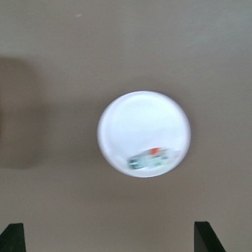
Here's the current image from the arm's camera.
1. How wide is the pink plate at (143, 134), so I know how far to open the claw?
~19.3 cm.
